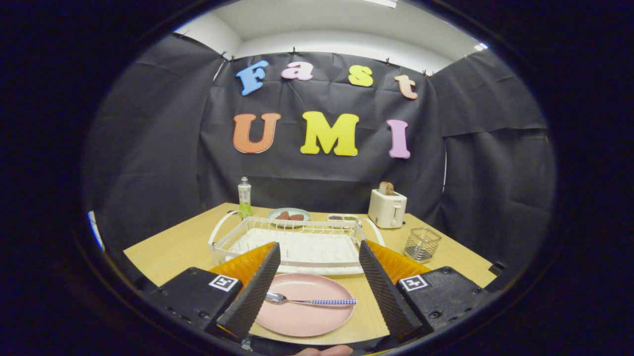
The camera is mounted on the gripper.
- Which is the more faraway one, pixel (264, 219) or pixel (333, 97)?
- Pixel (333, 97)
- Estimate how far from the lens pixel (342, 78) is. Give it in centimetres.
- 92.9 centimeters
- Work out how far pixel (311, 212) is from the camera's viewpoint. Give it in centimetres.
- 86.6 centimeters
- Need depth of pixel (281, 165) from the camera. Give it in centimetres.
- 91.2 centimeters
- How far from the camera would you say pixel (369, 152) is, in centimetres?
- 96.7 centimeters
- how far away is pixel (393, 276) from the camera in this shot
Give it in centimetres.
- 7.8 centimeters
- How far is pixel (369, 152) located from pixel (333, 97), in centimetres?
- 49.5 centimeters
